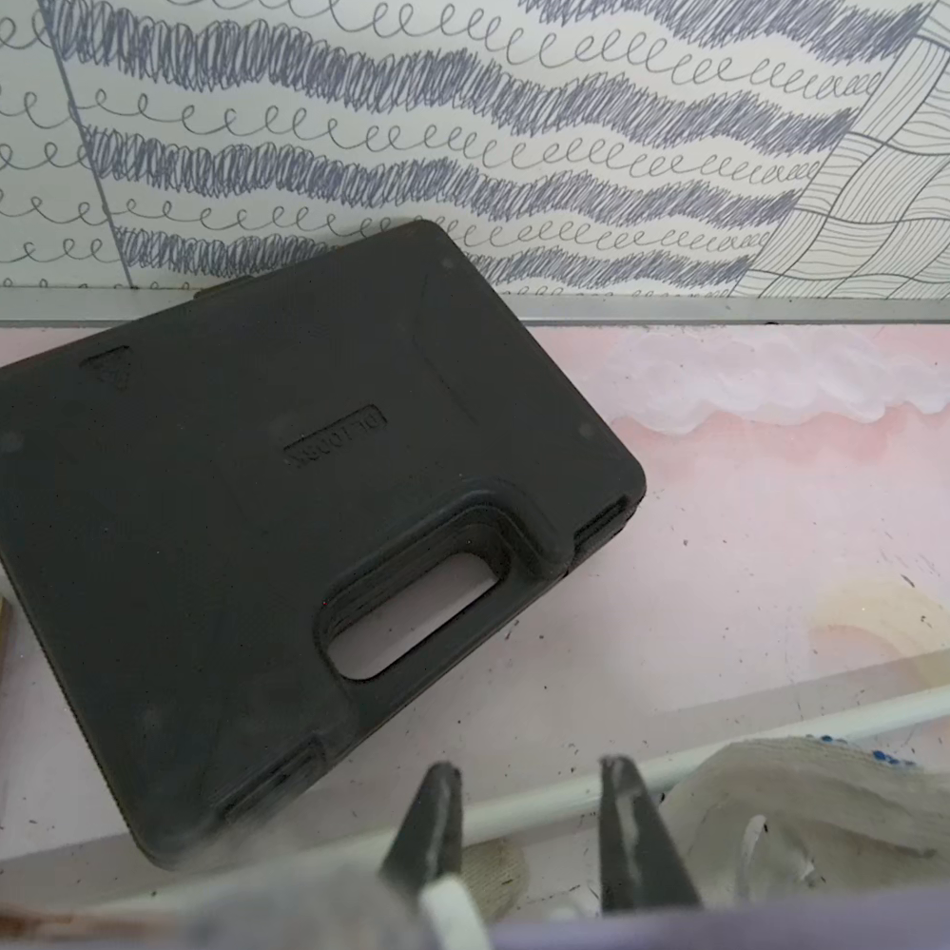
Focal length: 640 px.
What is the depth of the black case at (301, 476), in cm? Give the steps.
Physical span: about 18.4 cm
Edges: (212, 291), (409, 699)
Span in the image = sqrt((409 - 212)^2 + (699 - 291)^2) = 453 px
Depth = focal length * physical span / span in the image = 640 * 18.4 / 453 = 26.0 cm
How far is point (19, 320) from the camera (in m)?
0.34
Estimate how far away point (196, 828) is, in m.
0.19
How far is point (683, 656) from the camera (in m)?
0.33
